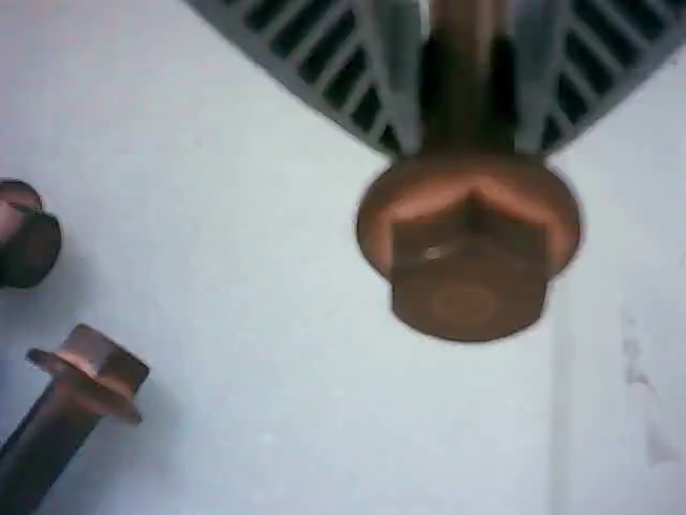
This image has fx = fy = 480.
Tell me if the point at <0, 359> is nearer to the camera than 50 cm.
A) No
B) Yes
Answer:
B
